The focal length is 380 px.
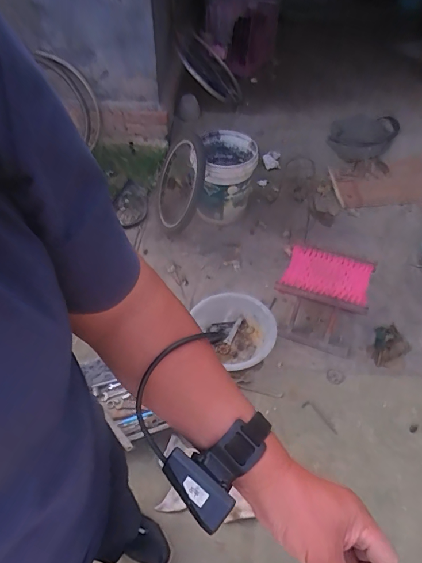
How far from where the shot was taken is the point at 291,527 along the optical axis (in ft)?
1.027

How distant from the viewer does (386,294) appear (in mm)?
1591

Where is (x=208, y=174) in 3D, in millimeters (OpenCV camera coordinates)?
(-12, -494, 1738)

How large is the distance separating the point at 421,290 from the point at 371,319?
0.793 ft

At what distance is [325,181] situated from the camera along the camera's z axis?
1.932m

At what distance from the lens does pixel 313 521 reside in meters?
0.313

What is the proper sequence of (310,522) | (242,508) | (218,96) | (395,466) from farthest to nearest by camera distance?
(218,96) → (395,466) → (242,508) → (310,522)

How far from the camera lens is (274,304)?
1.650 meters

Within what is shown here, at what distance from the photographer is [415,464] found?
120.7cm

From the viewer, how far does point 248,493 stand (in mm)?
335

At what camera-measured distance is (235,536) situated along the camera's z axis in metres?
1.085

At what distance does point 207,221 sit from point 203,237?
0.291ft

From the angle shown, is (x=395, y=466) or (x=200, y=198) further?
(x=200, y=198)

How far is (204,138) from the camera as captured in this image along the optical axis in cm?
190.3

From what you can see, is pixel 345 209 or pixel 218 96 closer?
pixel 345 209

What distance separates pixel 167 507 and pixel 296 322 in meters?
0.816

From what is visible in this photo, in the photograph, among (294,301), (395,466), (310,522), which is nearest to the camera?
(310,522)

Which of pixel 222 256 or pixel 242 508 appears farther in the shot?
pixel 222 256

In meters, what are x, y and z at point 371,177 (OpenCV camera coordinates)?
(0.809, -0.522, 1.887)

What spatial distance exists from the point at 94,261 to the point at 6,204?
109 millimetres

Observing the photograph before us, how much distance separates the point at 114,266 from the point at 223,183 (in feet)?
4.904

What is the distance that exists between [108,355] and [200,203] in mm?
1603

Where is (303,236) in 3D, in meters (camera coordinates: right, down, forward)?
(0.447, -0.217, 1.807)
